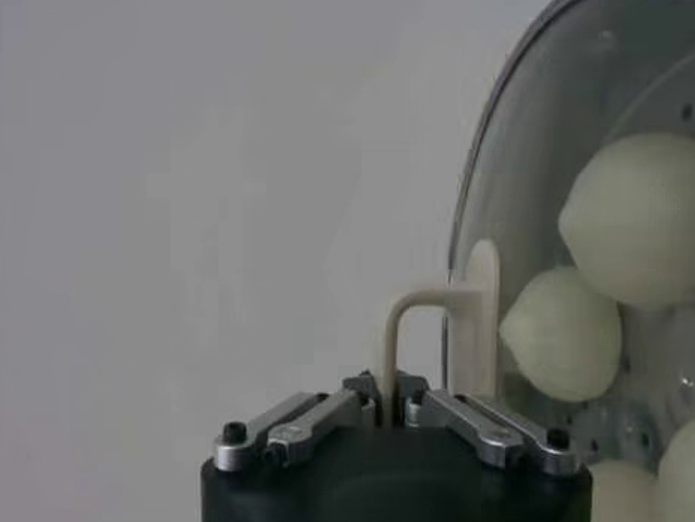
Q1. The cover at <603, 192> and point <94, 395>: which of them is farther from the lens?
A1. Probably point <94, 395>.

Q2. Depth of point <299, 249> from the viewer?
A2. About 528 mm from the camera.

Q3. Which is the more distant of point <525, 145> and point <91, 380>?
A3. Point <91, 380> sits farther back.

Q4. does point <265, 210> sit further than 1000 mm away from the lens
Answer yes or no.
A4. no

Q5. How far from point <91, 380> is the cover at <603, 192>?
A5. The distance is about 531 mm.

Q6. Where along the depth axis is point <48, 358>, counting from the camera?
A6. 527 mm or so.

